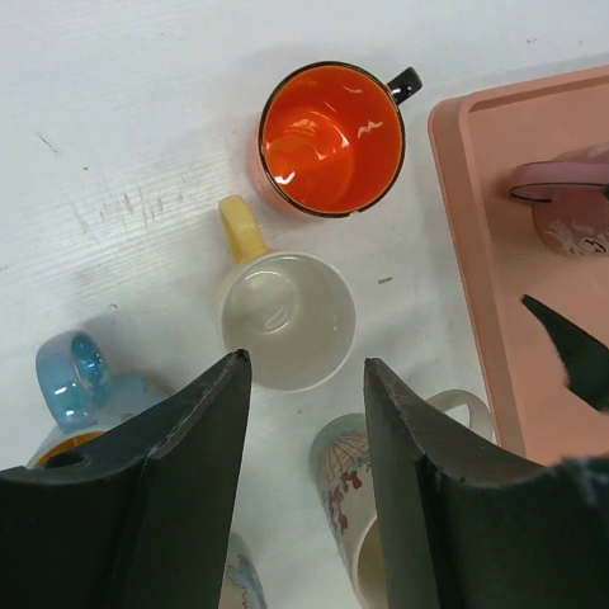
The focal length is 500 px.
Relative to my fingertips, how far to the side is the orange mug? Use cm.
Right by 0.6 cm
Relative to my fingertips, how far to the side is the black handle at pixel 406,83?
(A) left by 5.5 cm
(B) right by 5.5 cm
B
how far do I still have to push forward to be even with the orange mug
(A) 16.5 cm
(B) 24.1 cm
B
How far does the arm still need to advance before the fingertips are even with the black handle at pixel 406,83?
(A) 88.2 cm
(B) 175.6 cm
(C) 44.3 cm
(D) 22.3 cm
D
